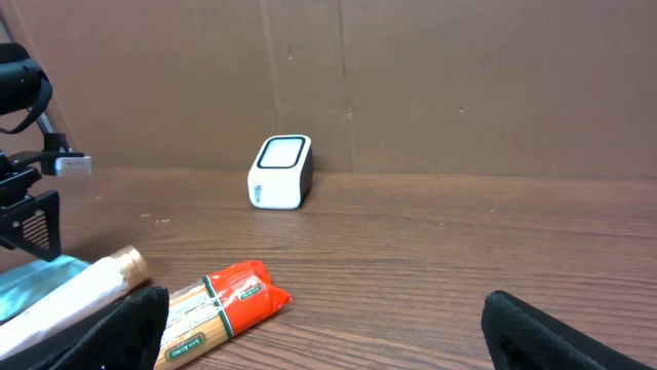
(1) Is the gripper going to be short of the spaghetti bag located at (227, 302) even after moving 30 centimetres in the direction it points?
1. No
2. Yes
Solution: 1
(2) Advance the TCP 10 centimetres along its approach direction: would it remain short of the white tube?
1. No
2. Yes
Solution: 2
(3) To center the gripper on the spaghetti bag, go left or right?
1. left
2. right
Solution: 1
(4) How far to the side of the end effector does the white tube lie?
1. 24 centimetres left
2. 24 centimetres right
Solution: 1
